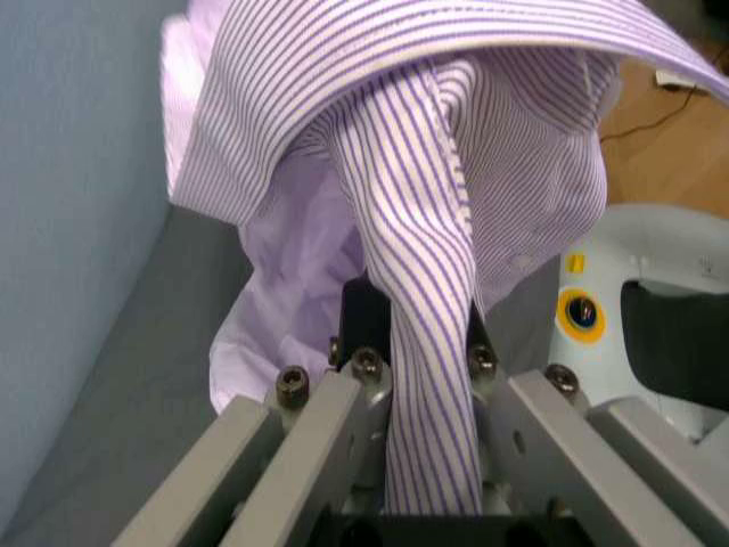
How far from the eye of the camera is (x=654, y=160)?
1.079 meters

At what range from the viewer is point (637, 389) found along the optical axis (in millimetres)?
590

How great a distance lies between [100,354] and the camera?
1.603 ft

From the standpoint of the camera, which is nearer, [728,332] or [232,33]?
[232,33]

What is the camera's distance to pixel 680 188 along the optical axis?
103.9 cm

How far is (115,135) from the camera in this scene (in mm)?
484

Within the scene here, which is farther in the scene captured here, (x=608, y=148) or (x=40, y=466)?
(x=608, y=148)

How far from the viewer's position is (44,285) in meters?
0.419

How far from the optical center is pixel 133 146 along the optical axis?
0.512m

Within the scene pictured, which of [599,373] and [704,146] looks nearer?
[599,373]

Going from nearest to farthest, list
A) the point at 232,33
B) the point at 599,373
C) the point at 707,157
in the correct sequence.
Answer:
the point at 232,33 < the point at 599,373 < the point at 707,157

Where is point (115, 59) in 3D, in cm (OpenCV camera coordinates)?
(-32.0, -20.9, 47.4)

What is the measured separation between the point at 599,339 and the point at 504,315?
0.900ft

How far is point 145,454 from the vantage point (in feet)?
1.388

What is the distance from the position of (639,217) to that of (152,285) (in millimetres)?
888

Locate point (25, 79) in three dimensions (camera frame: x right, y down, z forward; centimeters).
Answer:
(-35.2, -15.3, 38.3)

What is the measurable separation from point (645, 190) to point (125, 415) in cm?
128.5

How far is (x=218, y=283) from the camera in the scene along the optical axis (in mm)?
520

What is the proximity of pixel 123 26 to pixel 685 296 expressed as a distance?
953 mm

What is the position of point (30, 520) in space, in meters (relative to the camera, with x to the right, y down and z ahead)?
(-0.370, 0.205, 0.409)

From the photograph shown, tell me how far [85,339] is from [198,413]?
175 mm

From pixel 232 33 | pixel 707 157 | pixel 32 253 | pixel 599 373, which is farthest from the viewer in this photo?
pixel 707 157

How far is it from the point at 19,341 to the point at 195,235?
8.81 inches
